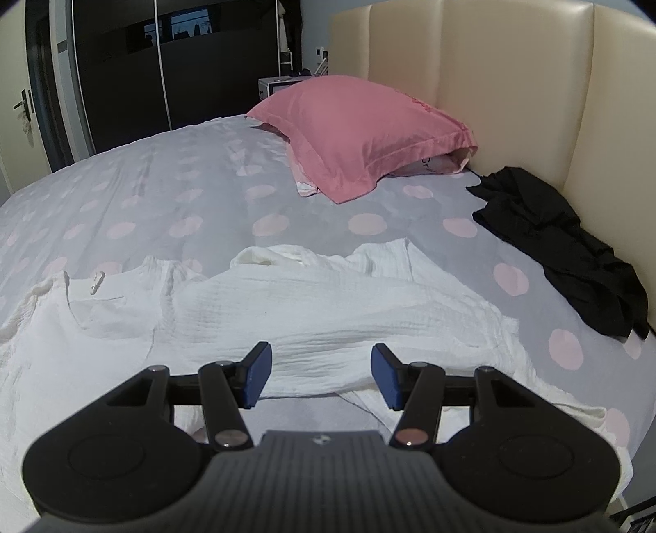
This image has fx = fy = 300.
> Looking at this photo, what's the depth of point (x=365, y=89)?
72.9 cm
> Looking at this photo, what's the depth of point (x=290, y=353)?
31.4 cm
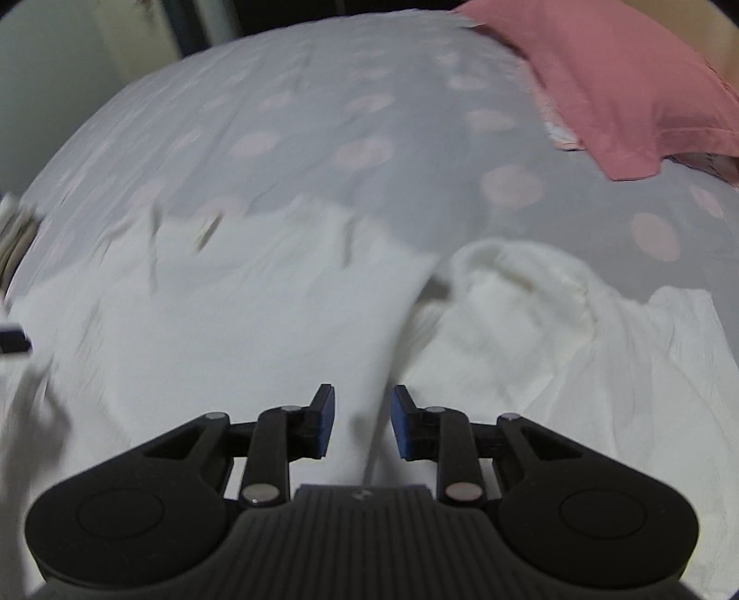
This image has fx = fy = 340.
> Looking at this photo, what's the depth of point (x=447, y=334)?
22.5 cm
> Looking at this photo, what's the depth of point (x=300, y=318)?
25.0 cm
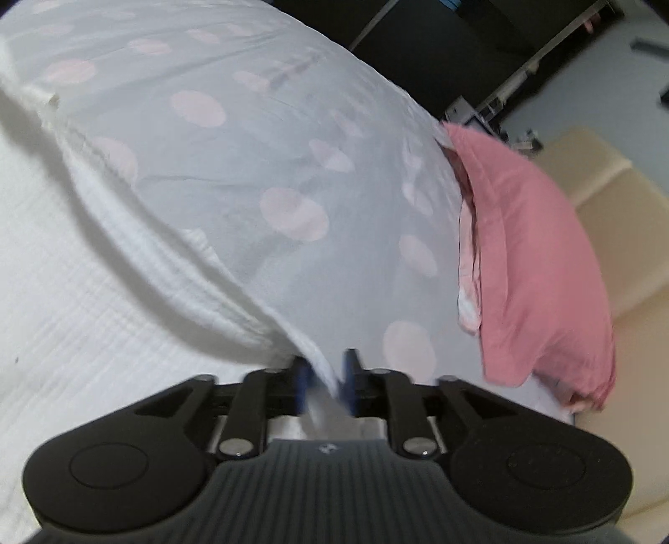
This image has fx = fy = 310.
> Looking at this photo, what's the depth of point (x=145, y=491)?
4.0 cm
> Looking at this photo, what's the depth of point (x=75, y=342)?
12.5 cm
